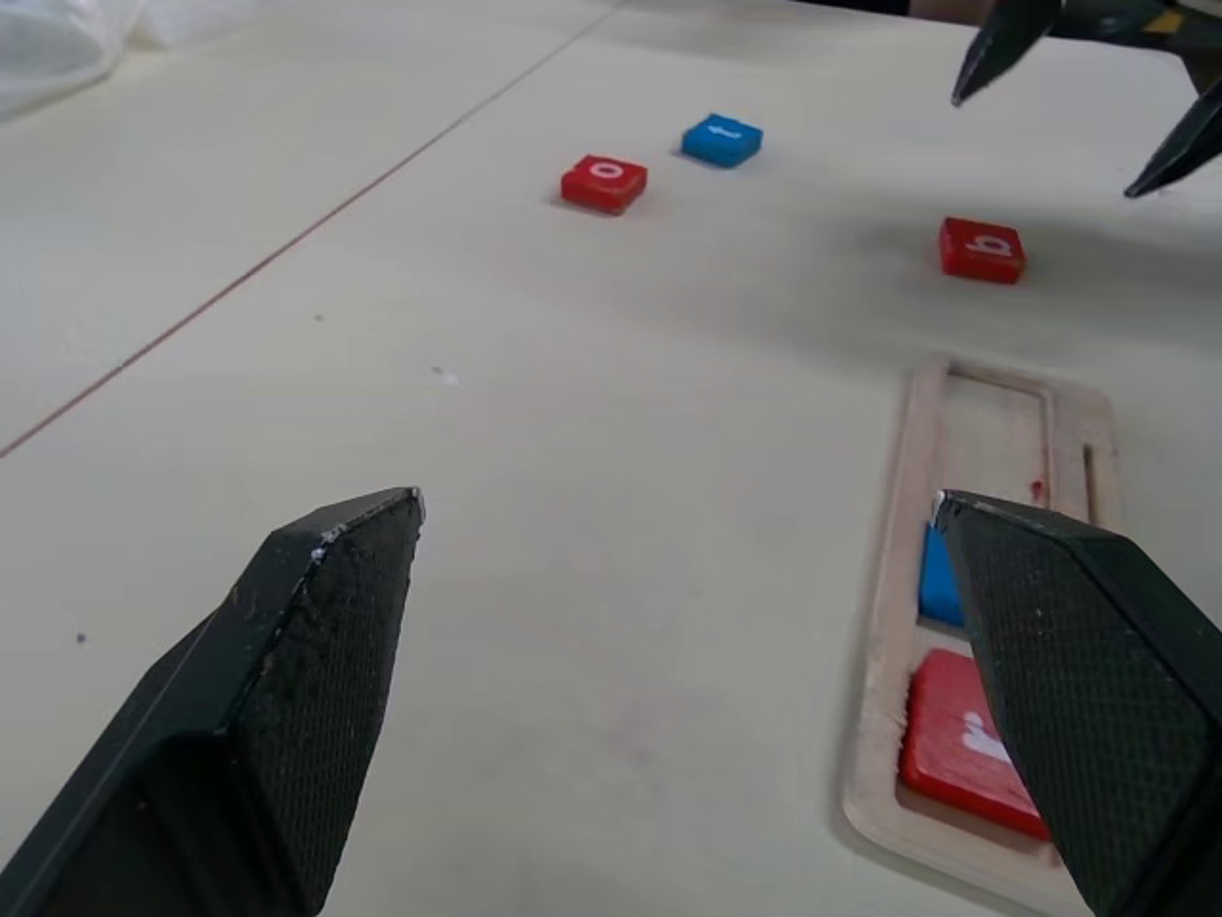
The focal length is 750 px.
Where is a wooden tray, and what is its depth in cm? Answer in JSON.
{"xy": [1003, 434], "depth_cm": 23.3}
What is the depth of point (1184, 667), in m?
0.061
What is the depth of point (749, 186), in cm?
35.3
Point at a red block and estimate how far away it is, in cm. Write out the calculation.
Pixel: (978, 249)
Opposite edges: (940, 244), (1025, 258)
Size in the image = √((1025 - 940)² + (258 - 244)²) = 86 px
Physical size ≈ 3.3 cm
Depth = focal length · physical size / size in the image = 750 · 3.3 / 86 = 28.8 cm
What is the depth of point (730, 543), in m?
0.200
